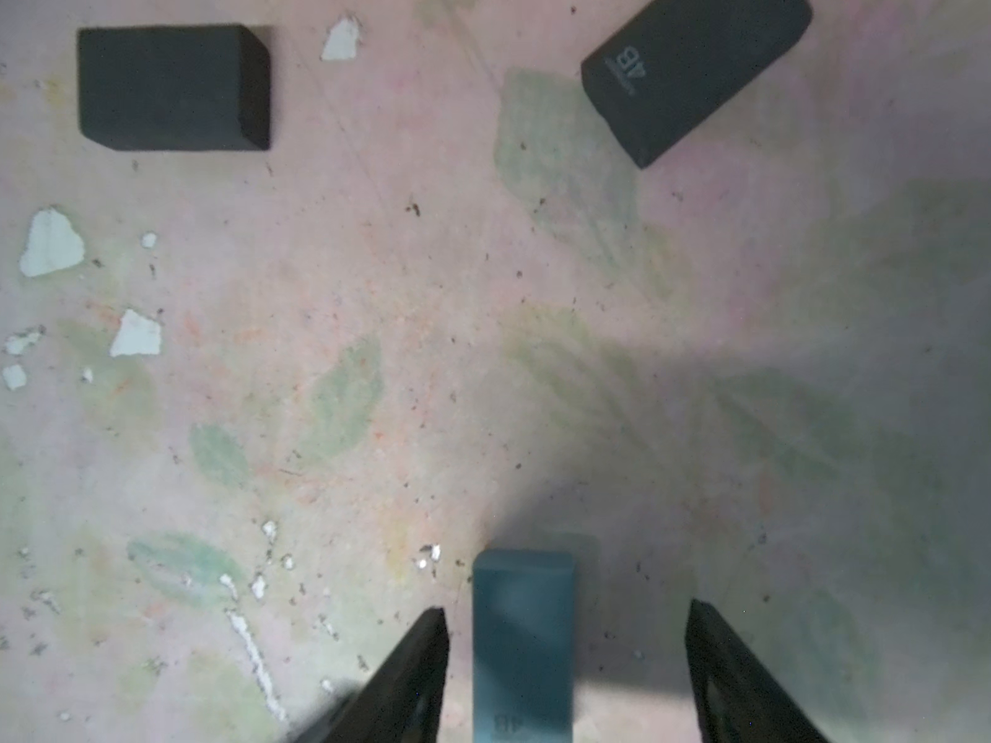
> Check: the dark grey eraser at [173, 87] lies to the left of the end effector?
Yes
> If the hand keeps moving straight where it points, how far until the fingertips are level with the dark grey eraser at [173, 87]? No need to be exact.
Something like 6cm.
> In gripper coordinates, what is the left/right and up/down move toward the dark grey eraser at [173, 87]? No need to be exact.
The gripper should go 10cm to the left and 10cm up.
